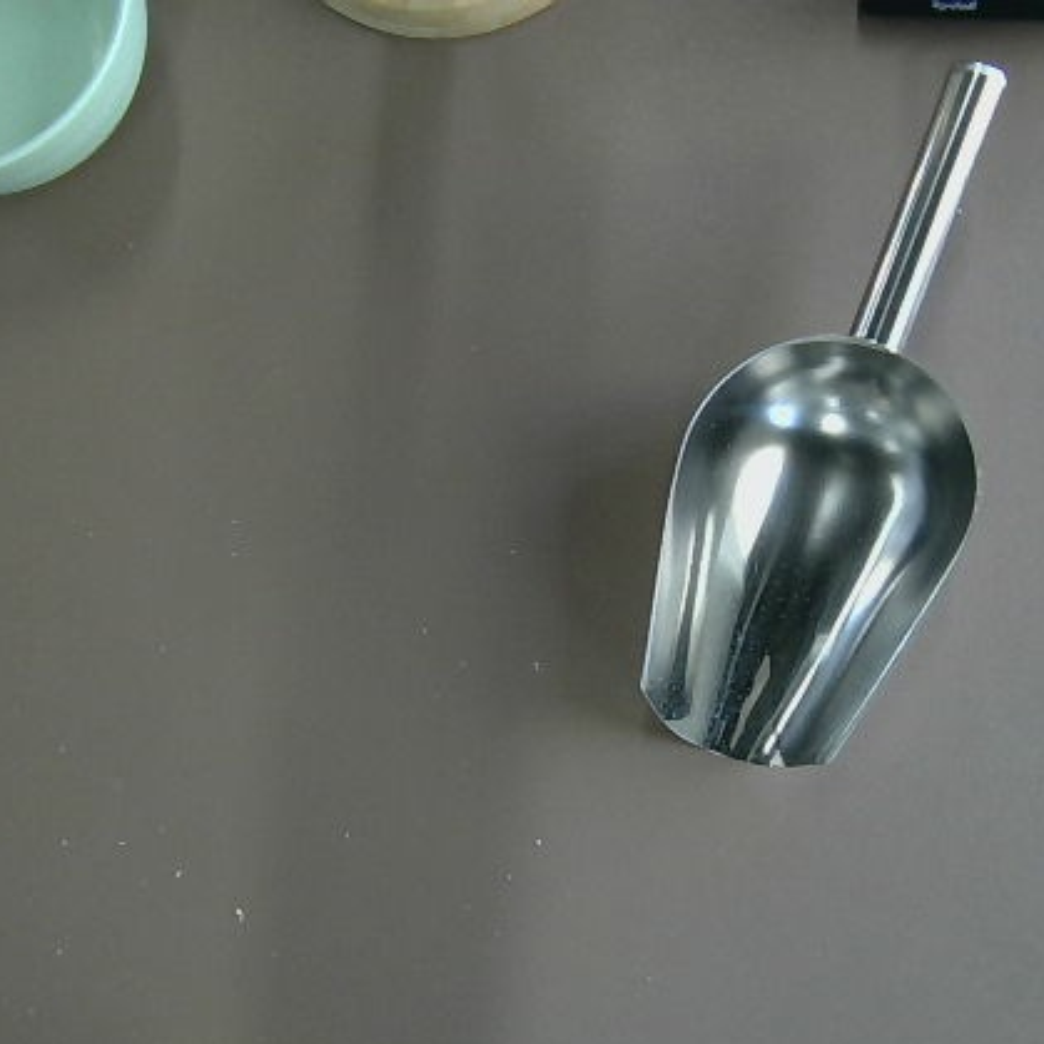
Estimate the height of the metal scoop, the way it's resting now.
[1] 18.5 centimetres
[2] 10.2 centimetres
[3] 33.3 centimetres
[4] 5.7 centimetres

[4]

